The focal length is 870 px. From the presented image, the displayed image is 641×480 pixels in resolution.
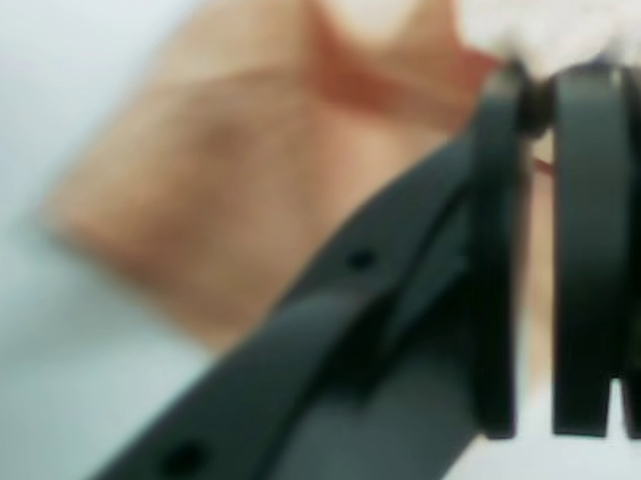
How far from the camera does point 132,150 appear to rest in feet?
0.907

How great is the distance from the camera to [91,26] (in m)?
0.292

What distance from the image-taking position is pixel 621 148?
0.310ft

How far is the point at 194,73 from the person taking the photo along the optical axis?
10.58 inches

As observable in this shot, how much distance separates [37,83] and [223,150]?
0.073 metres

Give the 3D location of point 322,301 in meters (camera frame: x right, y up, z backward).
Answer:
(0.001, -0.006, -0.083)

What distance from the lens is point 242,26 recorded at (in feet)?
0.865

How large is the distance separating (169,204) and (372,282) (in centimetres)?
18.7

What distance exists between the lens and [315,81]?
0.808 ft

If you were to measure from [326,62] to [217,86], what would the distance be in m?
0.036

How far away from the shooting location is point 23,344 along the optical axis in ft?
0.949

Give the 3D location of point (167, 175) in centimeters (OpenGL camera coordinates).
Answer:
(-4.1, 1.9, -26.8)

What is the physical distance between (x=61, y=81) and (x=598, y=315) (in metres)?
0.234

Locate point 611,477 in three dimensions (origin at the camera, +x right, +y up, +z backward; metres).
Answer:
(0.076, -0.064, -0.223)

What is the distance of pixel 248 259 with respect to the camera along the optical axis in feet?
0.830

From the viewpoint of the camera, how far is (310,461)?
72 mm
